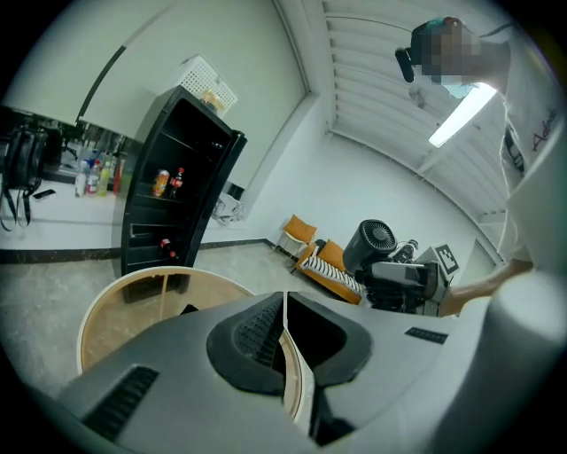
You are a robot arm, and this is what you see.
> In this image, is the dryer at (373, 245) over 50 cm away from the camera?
No.
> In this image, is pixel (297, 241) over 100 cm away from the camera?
Yes.
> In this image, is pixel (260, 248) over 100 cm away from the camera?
Yes.
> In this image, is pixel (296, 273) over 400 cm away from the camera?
No.
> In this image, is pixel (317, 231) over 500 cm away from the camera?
No.
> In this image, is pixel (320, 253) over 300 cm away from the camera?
No.
